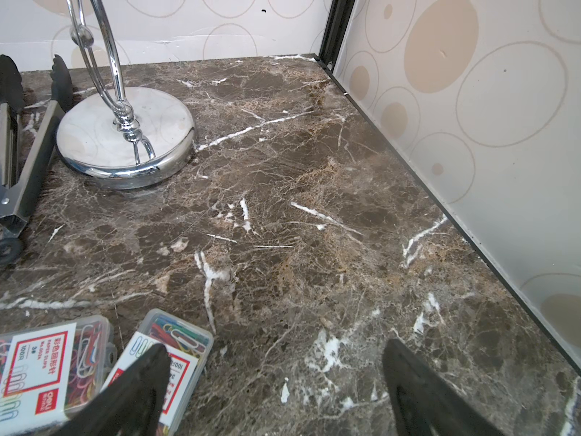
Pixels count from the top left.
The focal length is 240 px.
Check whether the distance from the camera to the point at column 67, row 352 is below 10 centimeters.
no
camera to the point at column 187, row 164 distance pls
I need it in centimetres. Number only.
27.9
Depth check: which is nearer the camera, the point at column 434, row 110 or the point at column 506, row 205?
point at column 506, row 205
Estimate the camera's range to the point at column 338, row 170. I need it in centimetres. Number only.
32.1
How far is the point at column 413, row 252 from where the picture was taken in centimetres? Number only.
27.5
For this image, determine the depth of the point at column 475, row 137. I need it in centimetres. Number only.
33.8
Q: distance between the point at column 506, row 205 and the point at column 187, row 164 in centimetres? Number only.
39.9
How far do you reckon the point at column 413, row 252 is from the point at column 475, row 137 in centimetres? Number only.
18.5
